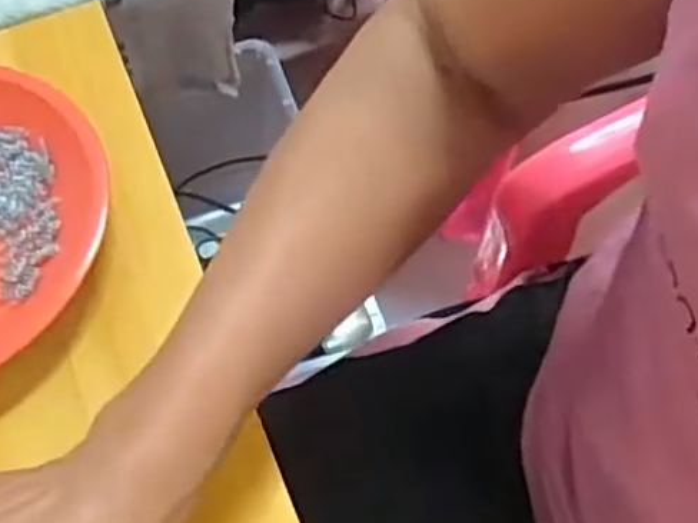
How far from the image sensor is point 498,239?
55.5cm

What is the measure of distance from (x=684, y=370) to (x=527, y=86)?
5.12 inches

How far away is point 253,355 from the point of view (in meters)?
0.34

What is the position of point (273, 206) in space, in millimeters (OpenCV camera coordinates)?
(-30, -22, 356)

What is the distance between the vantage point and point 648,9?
1.128ft

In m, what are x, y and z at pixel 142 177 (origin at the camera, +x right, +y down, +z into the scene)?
(-0.106, -0.043, 0.455)

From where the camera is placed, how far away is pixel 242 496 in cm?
36.9

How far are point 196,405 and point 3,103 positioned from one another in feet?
0.73

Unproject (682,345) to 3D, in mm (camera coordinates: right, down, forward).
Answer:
(100, 26, 285)

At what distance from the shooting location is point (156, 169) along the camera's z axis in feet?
1.51

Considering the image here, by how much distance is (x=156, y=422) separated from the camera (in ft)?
1.04

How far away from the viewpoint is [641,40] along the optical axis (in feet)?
1.16

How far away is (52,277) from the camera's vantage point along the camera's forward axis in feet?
1.38

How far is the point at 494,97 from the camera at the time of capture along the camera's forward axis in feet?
1.20
